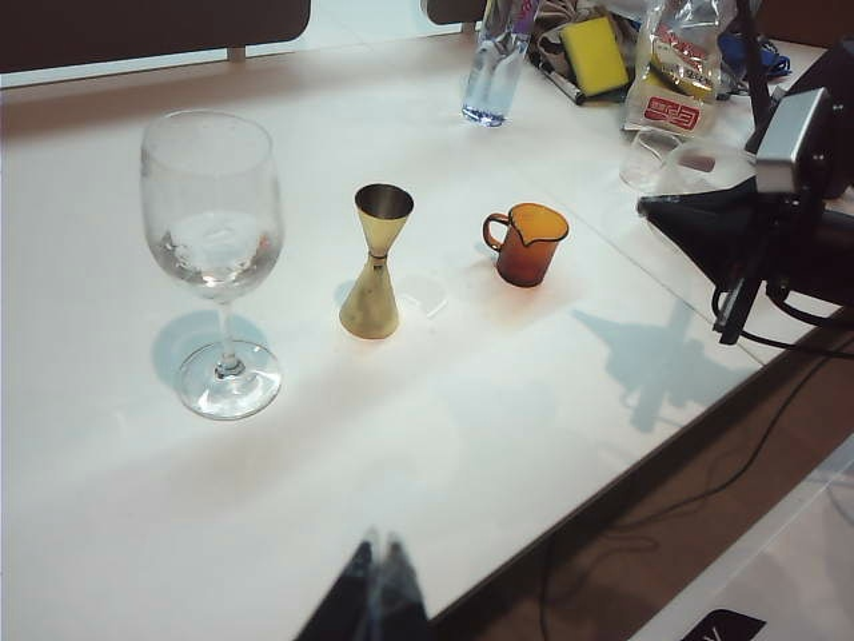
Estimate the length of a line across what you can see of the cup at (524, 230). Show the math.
Actual size ~ 7.8 cm
Edge pixels: (500, 274), (539, 204)
Size in pixels = sqrt((539 - 500)**2 + (274 - 204)**2) = 80 px
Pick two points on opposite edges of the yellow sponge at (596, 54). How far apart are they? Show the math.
Actual size ~ 7.6 cm
Edge pixels: (570, 63), (618, 47)
Size in pixels = sqrt((618 - 570)**2 + (63 - 47)**2) = 51 px
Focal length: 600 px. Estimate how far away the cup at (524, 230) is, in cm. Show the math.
Distance from the camera = focal length * actual size / size in pixels = 600 * 7.8 / 80 = 58.5 cm
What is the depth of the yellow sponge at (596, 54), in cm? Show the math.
Distance from the camera = focal length * actual size / size in pixels = 600 * 7.6 / 51 = 89.4 cm
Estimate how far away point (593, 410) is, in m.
0.505
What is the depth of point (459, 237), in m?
0.633
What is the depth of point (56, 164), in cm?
59.1
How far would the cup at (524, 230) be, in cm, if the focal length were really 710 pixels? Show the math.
Distance from the camera = focal length * actual size / size in pixels = 710 * 7.8 / 80 = 69.2 cm
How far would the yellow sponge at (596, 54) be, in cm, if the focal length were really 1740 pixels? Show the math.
Distance from the camera = focal length * actual size / size in pixels = 1740 * 7.6 / 51 = 259.3 cm
